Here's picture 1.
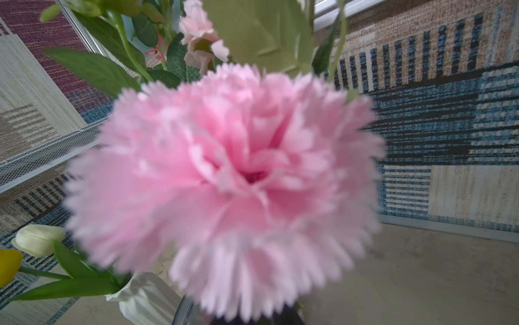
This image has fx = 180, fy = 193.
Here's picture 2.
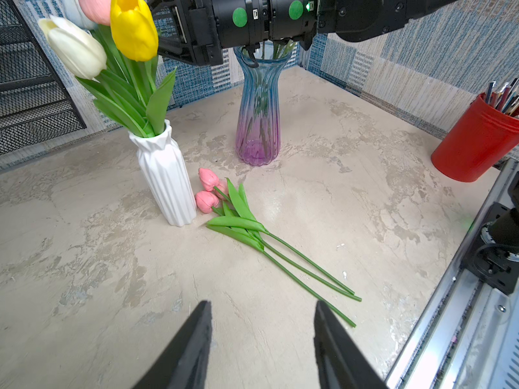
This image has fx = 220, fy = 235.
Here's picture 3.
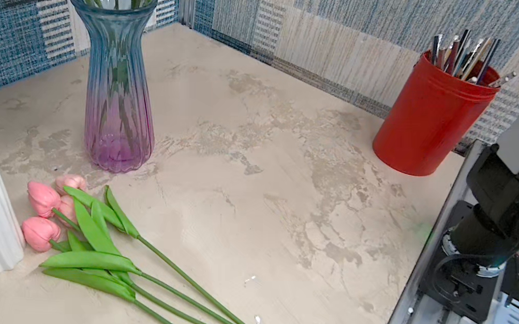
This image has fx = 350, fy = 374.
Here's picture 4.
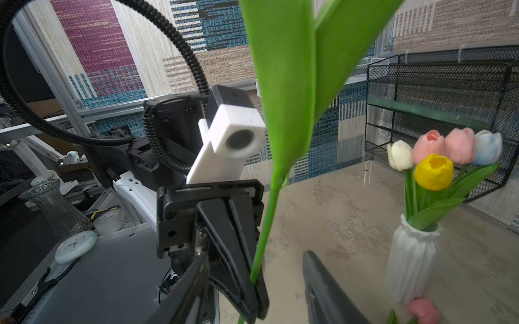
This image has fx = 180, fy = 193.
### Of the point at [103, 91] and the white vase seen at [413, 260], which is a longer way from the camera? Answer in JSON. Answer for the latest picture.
{"estimate": "point at [103, 91]"}

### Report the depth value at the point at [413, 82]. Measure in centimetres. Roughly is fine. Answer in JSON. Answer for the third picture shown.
{"estimate_cm": 61}

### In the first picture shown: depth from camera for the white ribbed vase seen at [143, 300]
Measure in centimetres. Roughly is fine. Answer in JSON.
{"estimate_cm": 27}

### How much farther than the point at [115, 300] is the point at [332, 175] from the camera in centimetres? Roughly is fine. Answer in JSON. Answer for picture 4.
{"estimate_cm": 30}

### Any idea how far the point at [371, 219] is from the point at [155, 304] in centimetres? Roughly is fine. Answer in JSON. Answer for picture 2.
{"estimate_cm": 40}

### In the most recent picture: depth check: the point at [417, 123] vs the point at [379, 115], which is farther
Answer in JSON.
{"estimate": "point at [379, 115]"}

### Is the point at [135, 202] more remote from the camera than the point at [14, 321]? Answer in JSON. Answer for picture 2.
{"estimate": true}

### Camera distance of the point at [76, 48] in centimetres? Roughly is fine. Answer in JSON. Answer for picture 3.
{"estimate_cm": 74}

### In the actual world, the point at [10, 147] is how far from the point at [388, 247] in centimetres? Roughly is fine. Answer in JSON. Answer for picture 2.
{"estimate_cm": 77}

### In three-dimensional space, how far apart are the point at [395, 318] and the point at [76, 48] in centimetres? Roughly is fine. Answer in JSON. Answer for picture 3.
{"estimate_cm": 77}

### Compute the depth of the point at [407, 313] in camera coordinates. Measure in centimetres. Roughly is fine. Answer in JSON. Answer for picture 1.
{"estimate_cm": 27}

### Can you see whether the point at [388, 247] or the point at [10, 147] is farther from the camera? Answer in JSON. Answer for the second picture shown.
{"estimate": "point at [10, 147]"}

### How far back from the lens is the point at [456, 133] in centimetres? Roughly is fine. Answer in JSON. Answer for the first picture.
{"estimate_cm": 28}

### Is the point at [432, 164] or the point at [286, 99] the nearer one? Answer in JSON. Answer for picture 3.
{"estimate": "point at [432, 164]"}

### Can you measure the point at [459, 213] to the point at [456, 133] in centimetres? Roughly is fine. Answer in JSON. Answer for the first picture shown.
{"estimate_cm": 16}

